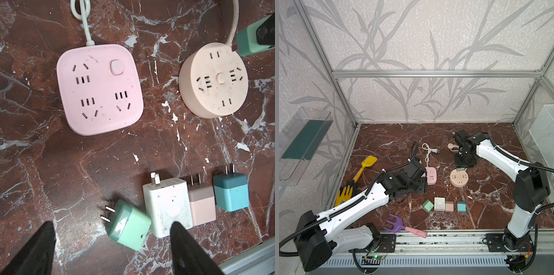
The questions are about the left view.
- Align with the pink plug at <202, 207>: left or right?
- Right
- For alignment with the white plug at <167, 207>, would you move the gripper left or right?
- Right
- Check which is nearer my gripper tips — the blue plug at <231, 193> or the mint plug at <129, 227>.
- The mint plug
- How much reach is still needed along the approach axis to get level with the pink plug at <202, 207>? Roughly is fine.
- 11 cm
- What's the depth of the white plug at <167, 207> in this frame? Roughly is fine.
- 22 cm
